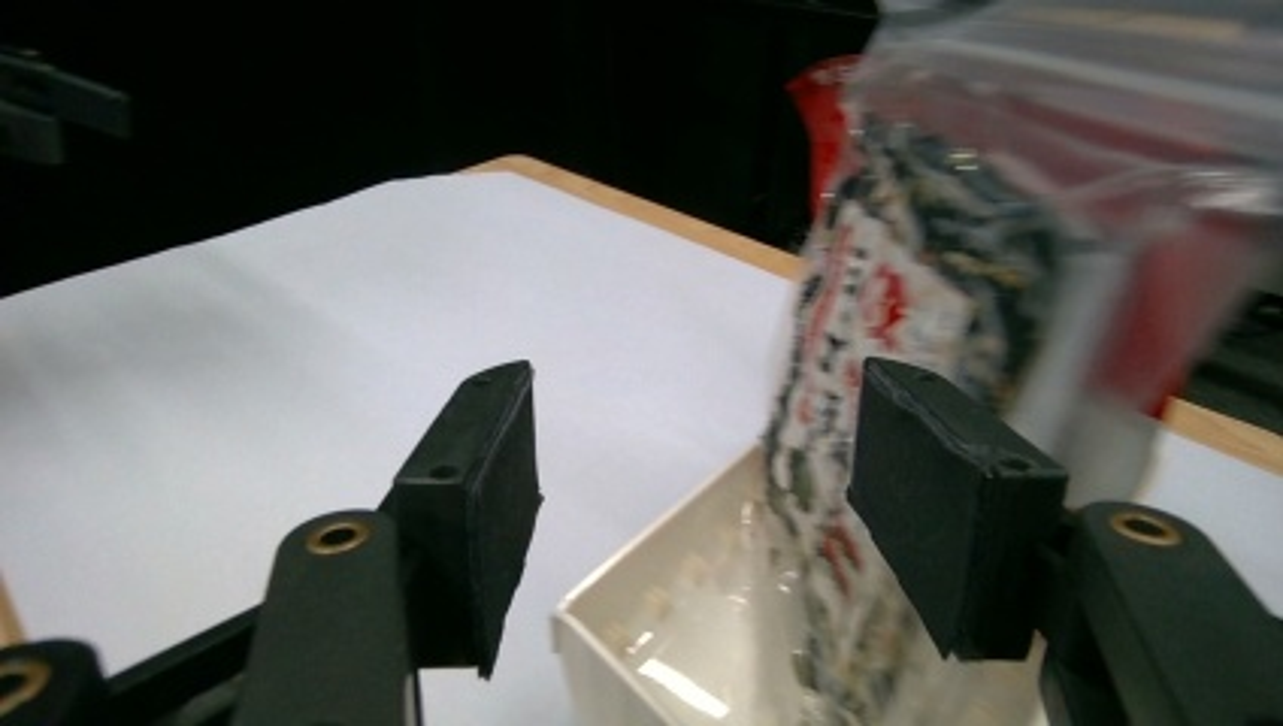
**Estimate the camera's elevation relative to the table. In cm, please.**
The camera is at 27.1 centimeters.

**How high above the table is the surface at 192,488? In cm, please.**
Its height is 0.0 centimeters.

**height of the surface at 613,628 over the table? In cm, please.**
It's 1.7 centimeters up.

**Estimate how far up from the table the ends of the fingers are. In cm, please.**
The drop is 19.9 centimeters.

